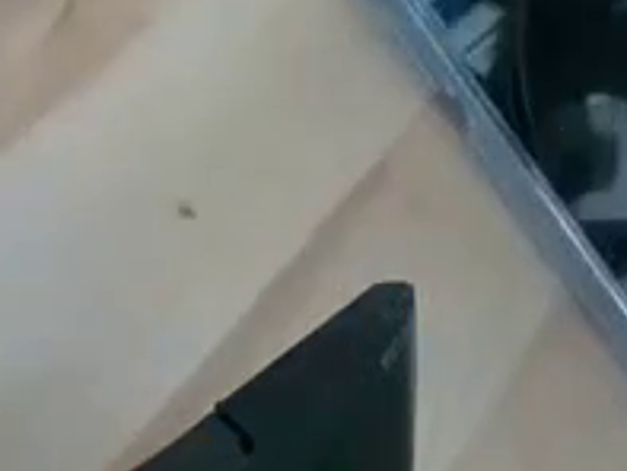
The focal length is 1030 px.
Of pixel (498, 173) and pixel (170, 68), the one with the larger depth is pixel (498, 173).
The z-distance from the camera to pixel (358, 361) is 8.6 cm.
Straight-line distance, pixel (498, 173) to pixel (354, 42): 3.9 cm.
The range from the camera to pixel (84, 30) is 16.7 cm.
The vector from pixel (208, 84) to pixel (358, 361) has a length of 9.9 cm.
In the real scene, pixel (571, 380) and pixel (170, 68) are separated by 9.8 cm, point to point.
